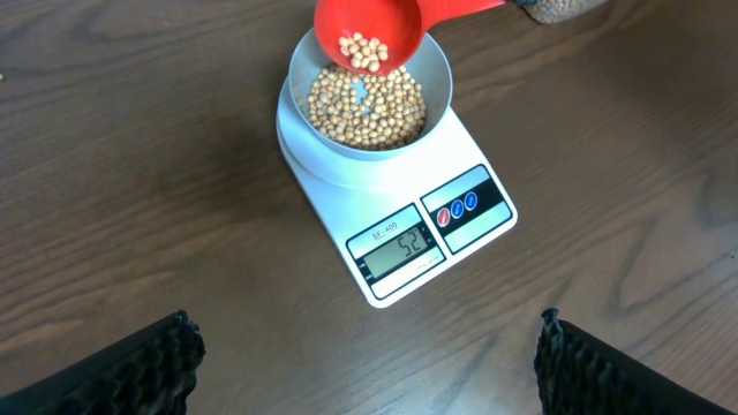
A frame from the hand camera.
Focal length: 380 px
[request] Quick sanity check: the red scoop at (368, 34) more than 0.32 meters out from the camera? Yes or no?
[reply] no
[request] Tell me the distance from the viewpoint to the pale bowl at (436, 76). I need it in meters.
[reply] 0.294 meters
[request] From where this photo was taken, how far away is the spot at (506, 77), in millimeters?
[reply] 381 millimeters
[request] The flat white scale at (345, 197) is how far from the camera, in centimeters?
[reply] 30.8 centimeters
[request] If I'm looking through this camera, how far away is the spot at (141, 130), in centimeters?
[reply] 32.9 centimeters
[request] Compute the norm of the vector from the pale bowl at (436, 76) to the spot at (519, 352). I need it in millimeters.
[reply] 235 millimeters
